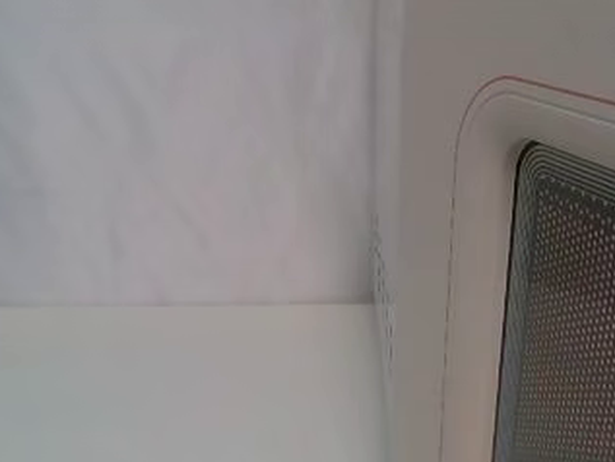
Using depth, how far is the surface at (x=212, y=171) from the surface at (x=468, y=173)? Approx. 343 mm.
How far does the camera sit from the surface at (x=260, y=84)? Approx. 525 mm.
Quick one: depth of the surface at (x=132, y=78)? Approx. 527 mm.
How far apart, point to point, are the surface at (x=472, y=453) and the surface at (x=379, y=299)? Approx. 294 mm.
How far off is the surface at (x=472, y=453) from whoever took this picture? Approx. 260 mm.
Checking: how far is the surface at (x=379, y=299) from my camera right now? Approx. 553 mm.
